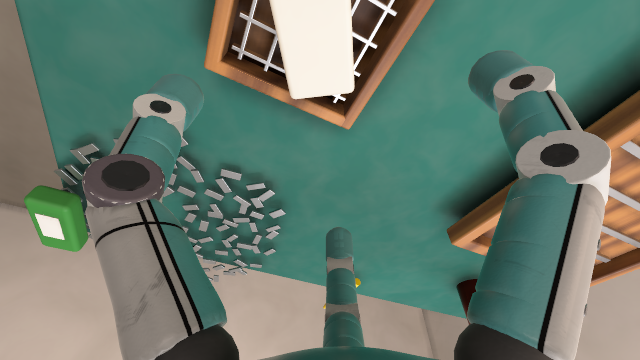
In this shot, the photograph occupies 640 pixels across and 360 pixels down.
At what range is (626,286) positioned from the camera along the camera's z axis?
1.328m

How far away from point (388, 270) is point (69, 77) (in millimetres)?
611

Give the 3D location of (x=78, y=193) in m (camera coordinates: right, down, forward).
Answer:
(-0.389, 0.022, 0.436)

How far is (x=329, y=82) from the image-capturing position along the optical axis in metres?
0.239

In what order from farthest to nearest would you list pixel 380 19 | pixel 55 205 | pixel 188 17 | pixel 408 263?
pixel 408 263 → pixel 55 205 → pixel 188 17 → pixel 380 19

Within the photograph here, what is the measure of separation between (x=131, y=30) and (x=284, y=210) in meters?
0.304

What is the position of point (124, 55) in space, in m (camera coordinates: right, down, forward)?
(-0.205, -0.131, 0.284)

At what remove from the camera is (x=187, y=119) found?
0.290ft

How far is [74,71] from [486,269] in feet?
1.350

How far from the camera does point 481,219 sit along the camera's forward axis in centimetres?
38.7

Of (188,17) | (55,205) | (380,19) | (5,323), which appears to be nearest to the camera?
(380,19)

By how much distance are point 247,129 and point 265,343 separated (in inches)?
69.22

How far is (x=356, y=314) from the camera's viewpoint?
0.386 ft

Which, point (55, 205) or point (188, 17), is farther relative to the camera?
point (55, 205)

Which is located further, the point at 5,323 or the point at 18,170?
the point at 18,170

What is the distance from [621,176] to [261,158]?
0.471 m

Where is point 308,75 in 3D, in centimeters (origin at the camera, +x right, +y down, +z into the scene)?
(-1.0, -9.1, 23.5)

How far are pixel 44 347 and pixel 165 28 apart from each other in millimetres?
1798

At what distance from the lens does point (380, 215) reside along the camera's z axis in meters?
0.465

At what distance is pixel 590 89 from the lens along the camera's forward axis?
30.4 centimetres

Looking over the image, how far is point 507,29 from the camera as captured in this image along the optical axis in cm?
26.3

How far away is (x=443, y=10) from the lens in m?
0.252

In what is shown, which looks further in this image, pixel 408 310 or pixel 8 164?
pixel 408 310
